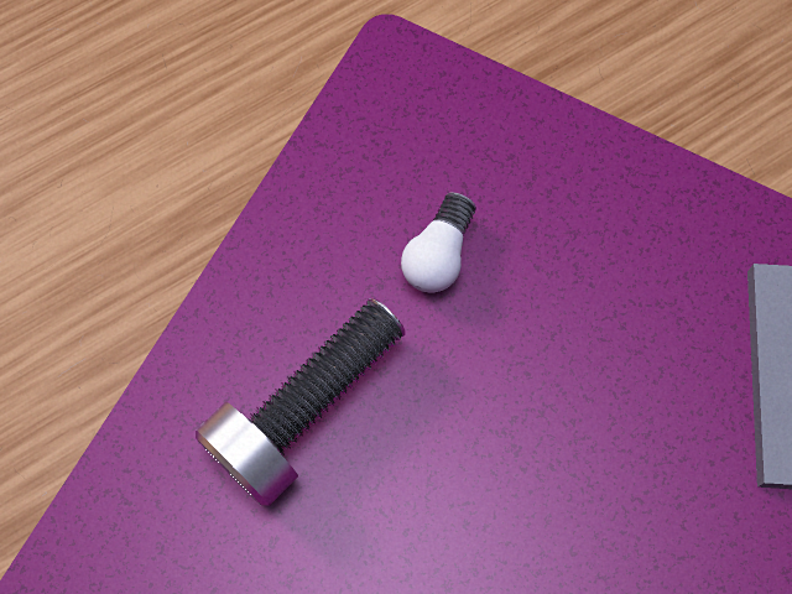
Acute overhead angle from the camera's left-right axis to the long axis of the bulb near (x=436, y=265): 65°
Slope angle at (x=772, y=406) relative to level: 0°
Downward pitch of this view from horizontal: 70°
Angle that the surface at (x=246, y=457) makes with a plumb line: 73°
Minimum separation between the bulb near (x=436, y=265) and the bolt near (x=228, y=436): 1.8 cm
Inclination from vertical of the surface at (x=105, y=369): 90°
